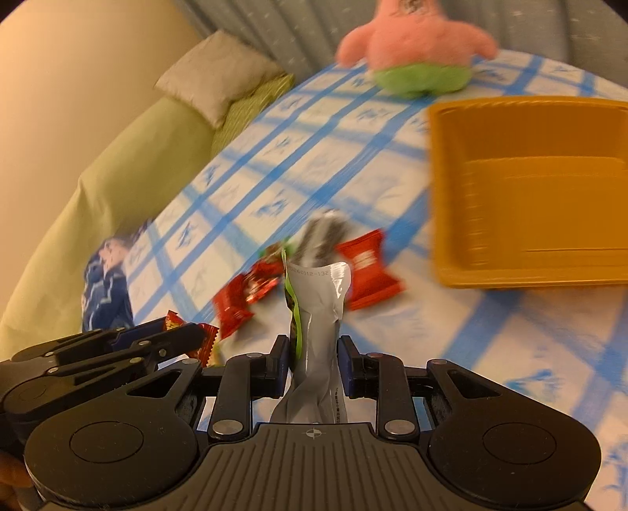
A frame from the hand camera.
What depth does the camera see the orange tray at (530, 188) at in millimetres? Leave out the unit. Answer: 226
